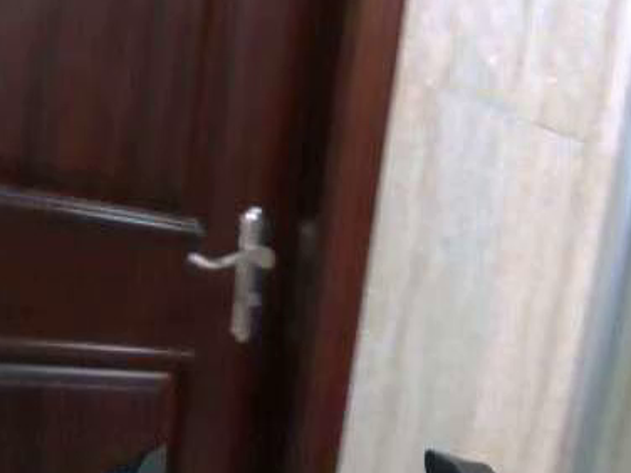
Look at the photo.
How much farther from the viewer is the spot at (x=539, y=363) than the spot at (x=42, y=136)?
Around 30.4 cm deeper.
What is the distance between the camera and the metal door handle seen at (x=242, y=267)?
It's 71.4 cm away.
The spot at (x=9, y=187) nearer to the lens than the spot at (x=230, y=197)? True or false?
True.
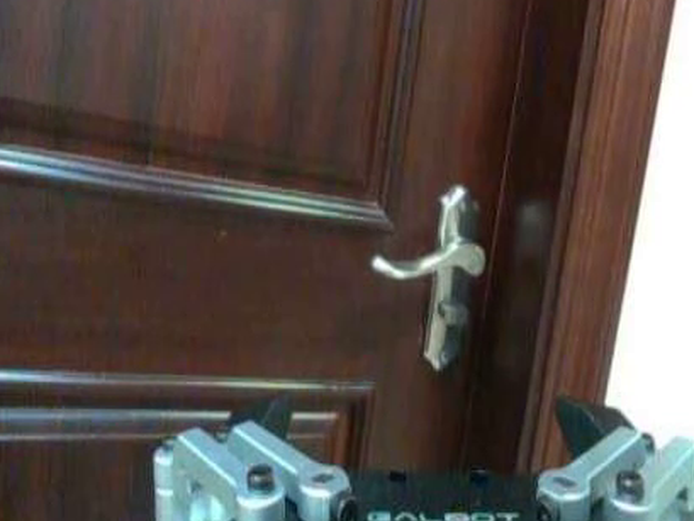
How much farther from the viewer is the spot at (x=274, y=382) than the spot at (x=138, y=80)?
Around 6.9 cm deeper.
What is the distance between the camera and the silver handle seen at (x=438, y=272)?
It's 52.0 cm away.
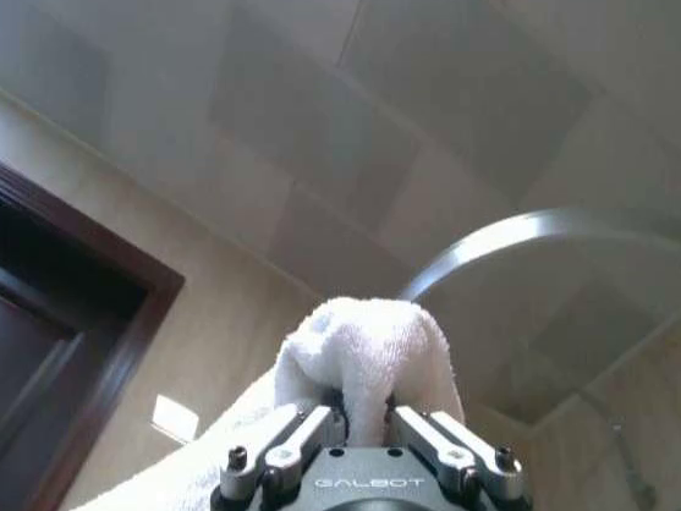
What is the distance between the camera and the spot at (x=493, y=280)?
It's 118.7 cm away.
